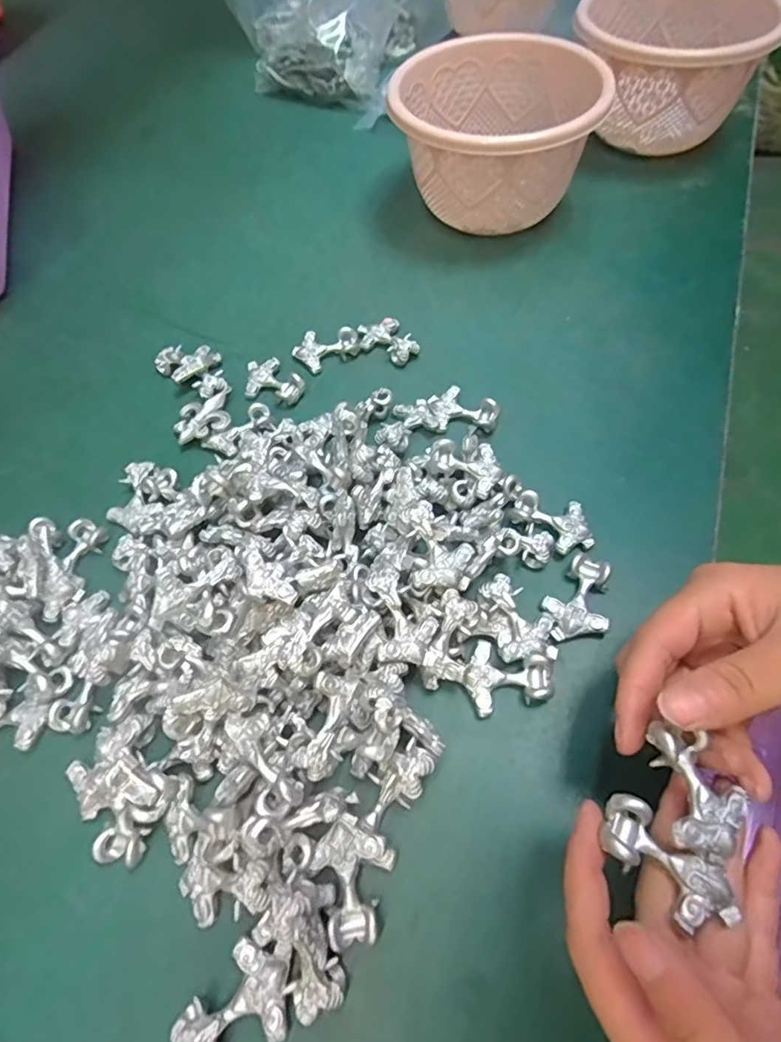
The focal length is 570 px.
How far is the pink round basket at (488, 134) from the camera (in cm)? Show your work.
Edge pixels: (386, 93), (615, 93)
Physical span ≈ 16.8 cm
Apparent span = 615 - 386 = 229 px
Depth = focal length * physical span / apparent span = 570 * 16.8 / 229 = 41.8 cm
